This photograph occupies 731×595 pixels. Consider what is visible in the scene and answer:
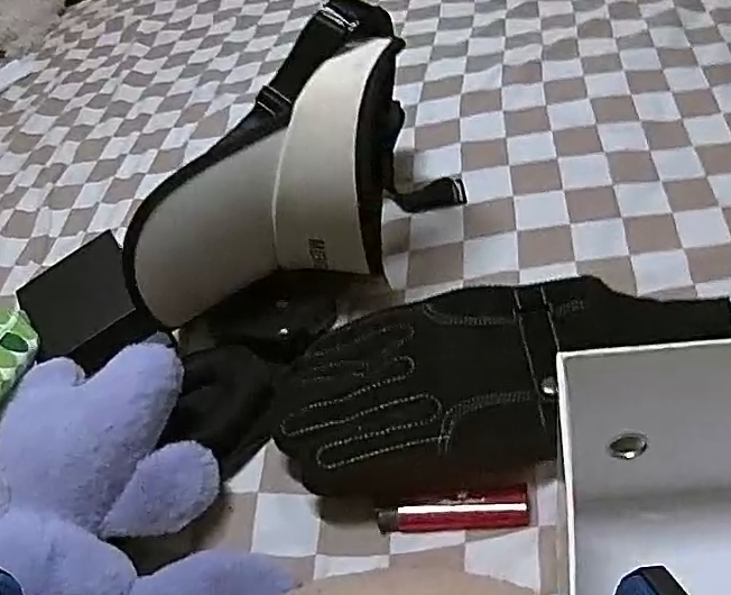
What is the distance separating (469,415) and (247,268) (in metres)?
0.17

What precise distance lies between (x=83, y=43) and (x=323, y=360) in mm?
772

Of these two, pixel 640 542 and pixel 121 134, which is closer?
pixel 640 542

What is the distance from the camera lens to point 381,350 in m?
0.39

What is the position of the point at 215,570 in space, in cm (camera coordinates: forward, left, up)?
(31.5, 7.3, -13.3)

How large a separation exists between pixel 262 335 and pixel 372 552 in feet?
0.52

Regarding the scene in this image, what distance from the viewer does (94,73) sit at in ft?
2.76

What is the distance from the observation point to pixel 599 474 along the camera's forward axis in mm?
312

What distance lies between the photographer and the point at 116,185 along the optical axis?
0.65 m

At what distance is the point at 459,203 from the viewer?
50.9 centimetres

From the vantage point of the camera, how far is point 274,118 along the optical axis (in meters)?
0.39

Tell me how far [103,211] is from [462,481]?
447 millimetres

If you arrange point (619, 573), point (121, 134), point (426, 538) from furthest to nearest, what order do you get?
point (121, 134)
point (426, 538)
point (619, 573)

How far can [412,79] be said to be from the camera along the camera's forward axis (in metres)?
0.65

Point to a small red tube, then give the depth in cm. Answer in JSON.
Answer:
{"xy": [457, 512], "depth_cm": 33.7}

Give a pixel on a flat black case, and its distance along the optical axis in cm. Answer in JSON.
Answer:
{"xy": [80, 299], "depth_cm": 47.8}

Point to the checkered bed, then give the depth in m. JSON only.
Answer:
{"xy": [706, 48], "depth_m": 0.586}

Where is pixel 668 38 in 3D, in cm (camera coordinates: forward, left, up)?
(61.0, -30.2, 26.2)

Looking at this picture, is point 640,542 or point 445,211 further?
point 445,211

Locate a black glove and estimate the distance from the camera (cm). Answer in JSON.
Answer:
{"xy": [428, 396], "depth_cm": 35.9}

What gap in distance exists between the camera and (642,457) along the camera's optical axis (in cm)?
30.0
